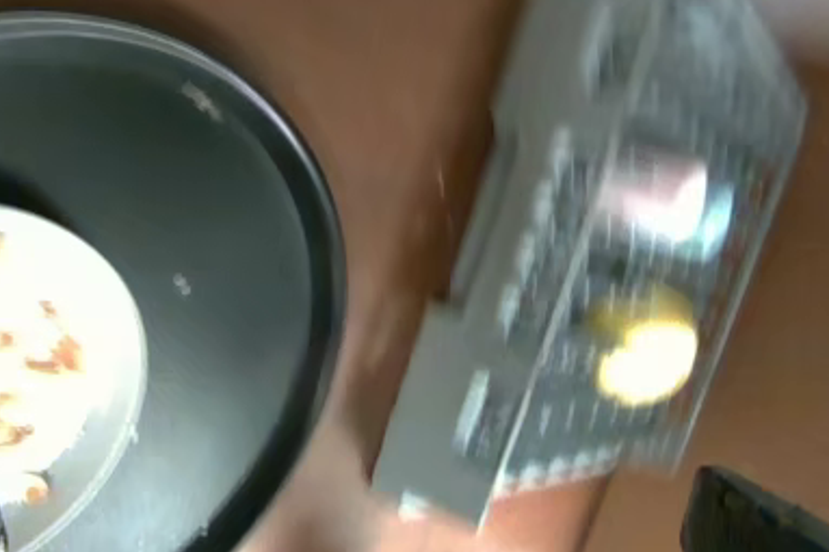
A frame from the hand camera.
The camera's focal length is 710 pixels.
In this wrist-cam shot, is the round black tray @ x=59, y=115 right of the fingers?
no

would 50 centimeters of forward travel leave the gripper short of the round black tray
no

